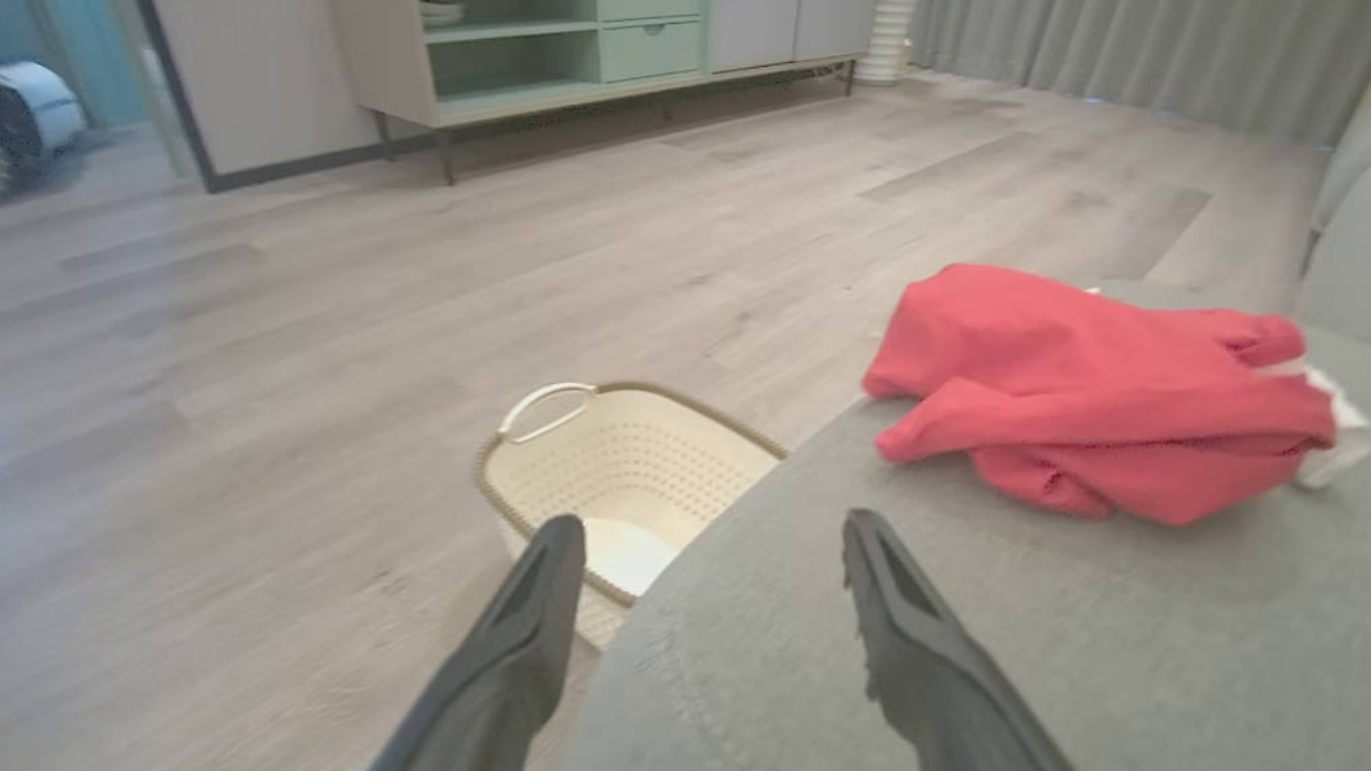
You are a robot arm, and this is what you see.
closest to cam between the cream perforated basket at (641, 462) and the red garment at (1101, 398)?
The red garment.
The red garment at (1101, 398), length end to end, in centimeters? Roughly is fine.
19 cm.
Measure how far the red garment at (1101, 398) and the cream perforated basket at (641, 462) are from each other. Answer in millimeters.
557 mm.
